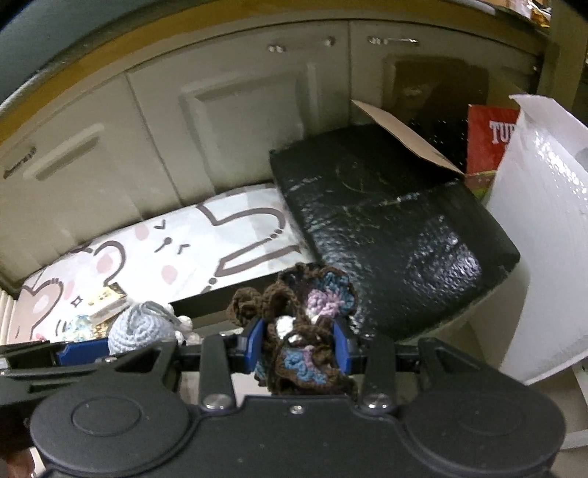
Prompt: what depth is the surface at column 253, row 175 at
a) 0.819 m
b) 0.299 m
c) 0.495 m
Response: c

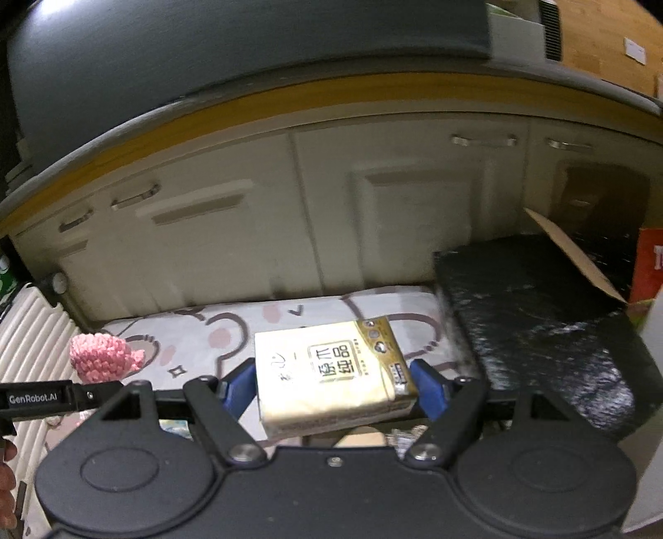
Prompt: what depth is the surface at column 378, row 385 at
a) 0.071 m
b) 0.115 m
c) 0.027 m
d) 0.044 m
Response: b

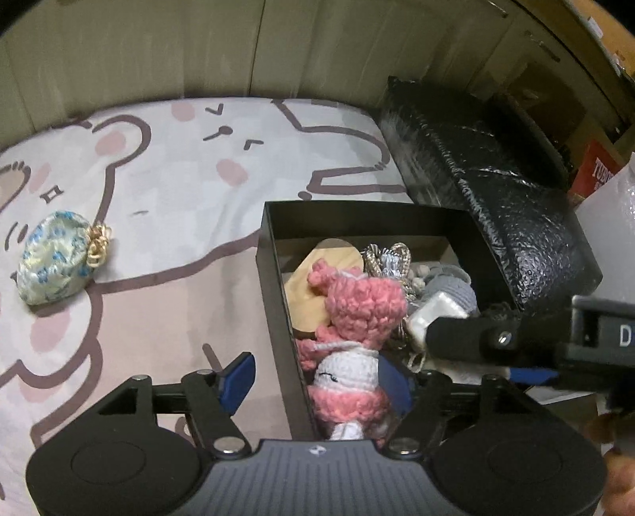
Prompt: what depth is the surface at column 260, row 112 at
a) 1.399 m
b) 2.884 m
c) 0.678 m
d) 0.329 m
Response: d

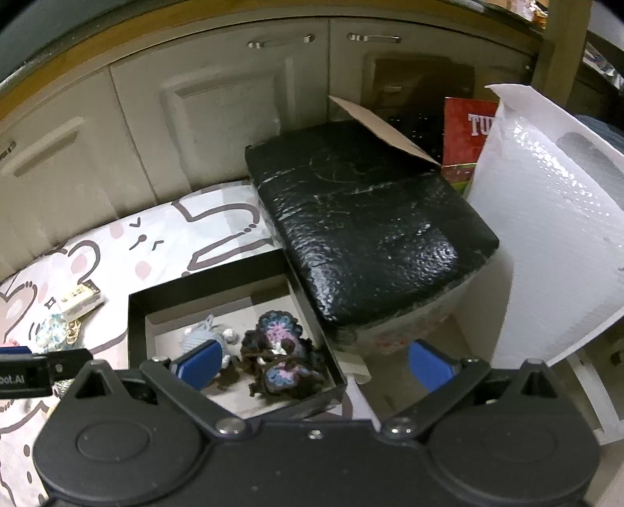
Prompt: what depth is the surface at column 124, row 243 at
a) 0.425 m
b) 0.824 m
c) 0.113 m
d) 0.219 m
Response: a

